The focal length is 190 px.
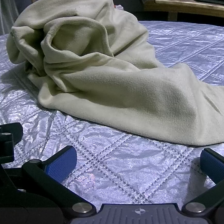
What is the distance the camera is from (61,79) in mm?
170

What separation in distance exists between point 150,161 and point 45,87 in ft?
0.380

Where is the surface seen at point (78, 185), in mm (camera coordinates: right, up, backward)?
(-20, -42, -103)

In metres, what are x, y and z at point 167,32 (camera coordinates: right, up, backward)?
(0.087, 0.132, -0.287)

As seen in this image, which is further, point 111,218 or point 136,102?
point 136,102

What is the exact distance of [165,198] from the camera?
9.4 centimetres

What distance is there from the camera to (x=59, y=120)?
15.2 cm

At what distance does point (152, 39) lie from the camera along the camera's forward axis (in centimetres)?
26.2

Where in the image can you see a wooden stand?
(217, 9)

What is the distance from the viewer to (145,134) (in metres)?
0.129

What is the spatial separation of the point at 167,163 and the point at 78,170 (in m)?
0.054

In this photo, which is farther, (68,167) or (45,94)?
(45,94)

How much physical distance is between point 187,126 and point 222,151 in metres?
0.030

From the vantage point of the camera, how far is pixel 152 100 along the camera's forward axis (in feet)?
0.442

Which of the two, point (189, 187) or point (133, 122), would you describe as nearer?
point (189, 187)

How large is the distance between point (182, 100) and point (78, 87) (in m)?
0.086

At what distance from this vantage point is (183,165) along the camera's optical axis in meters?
0.108

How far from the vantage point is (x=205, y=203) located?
5.6 centimetres
